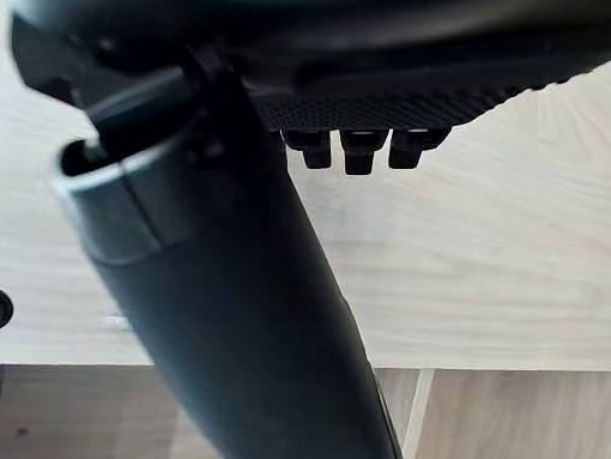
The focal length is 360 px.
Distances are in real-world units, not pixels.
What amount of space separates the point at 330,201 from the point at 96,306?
146mm

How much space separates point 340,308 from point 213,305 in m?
0.024

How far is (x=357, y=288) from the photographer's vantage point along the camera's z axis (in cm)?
26.0

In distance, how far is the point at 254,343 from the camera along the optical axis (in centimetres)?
5.4

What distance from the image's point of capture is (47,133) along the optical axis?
171 millimetres

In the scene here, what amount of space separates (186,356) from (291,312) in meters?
0.017

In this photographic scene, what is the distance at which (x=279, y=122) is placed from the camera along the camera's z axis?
0.072 m

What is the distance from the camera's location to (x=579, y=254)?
1.221 ft

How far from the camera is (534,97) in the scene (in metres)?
0.309

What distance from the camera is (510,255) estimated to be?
1.072ft

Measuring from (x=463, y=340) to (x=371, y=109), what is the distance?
0.306 m

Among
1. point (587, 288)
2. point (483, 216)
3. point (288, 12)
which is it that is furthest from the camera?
point (587, 288)

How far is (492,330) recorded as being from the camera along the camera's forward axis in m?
0.332

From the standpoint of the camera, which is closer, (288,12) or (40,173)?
(288,12)

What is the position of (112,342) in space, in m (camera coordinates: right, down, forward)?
(-0.103, 0.060, 0.196)

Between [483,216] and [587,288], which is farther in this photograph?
[587,288]

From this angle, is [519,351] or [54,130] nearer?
[54,130]

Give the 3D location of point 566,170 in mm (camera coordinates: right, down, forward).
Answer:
(250, -57, 341)

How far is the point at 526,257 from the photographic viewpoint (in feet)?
1.104

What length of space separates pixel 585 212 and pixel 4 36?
471 mm

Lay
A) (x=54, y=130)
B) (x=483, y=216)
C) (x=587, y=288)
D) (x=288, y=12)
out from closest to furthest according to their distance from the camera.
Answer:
(x=288, y=12)
(x=54, y=130)
(x=483, y=216)
(x=587, y=288)

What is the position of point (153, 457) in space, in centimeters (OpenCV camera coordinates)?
(-23.2, 34.9, 56.0)

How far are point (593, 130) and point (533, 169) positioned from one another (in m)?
0.094
